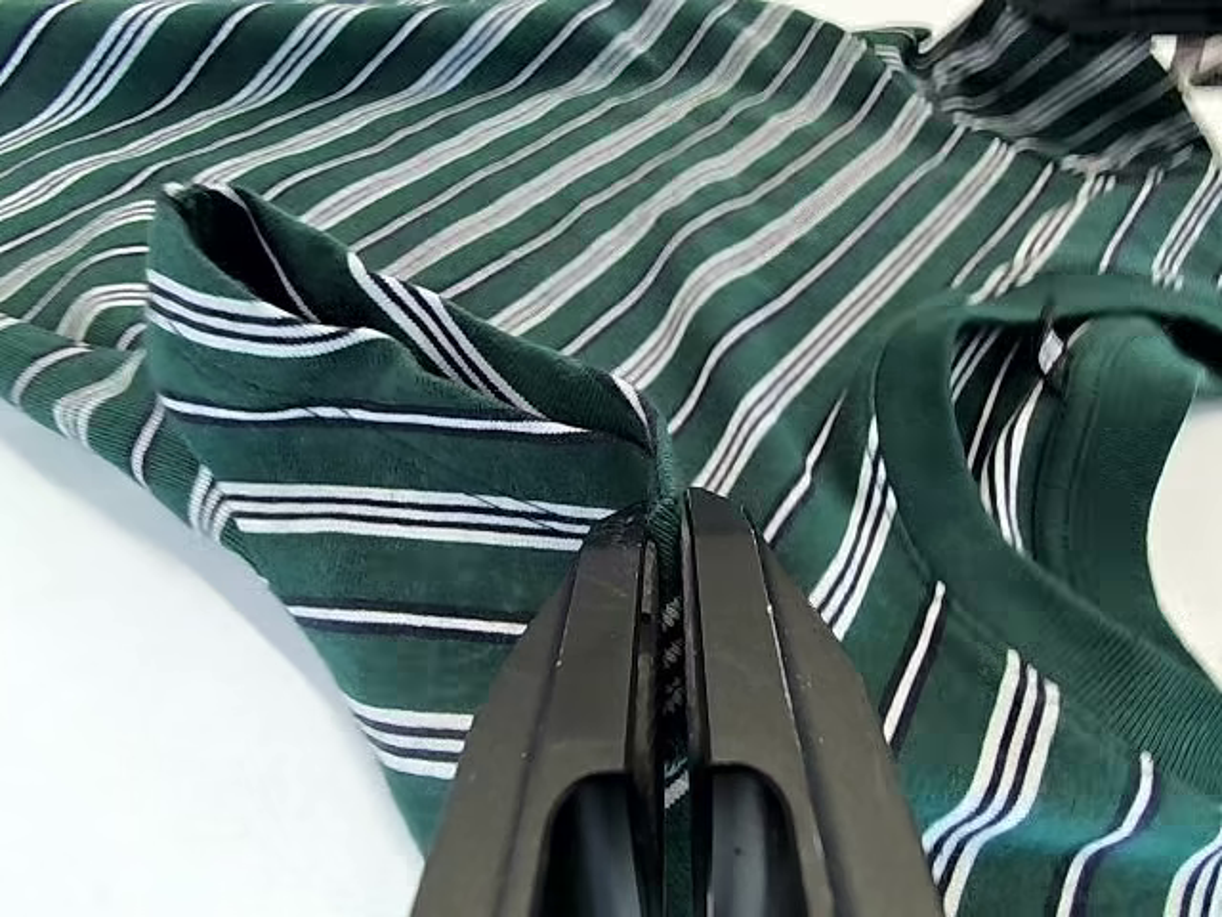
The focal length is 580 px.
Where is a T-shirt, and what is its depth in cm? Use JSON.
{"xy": [778, 209], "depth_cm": 20.9}
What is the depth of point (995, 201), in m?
0.244
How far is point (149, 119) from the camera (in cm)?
19.6
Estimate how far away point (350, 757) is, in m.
0.114
